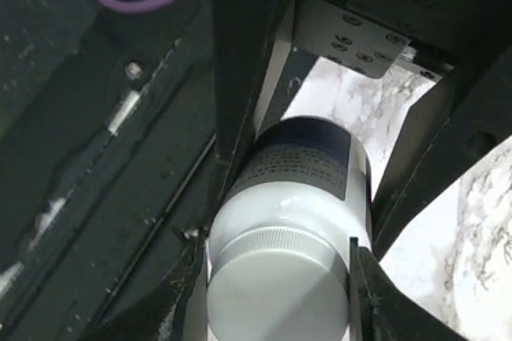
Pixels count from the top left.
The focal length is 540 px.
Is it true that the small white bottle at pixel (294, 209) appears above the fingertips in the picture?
Yes.
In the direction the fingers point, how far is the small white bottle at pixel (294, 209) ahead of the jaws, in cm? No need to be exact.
1 cm.
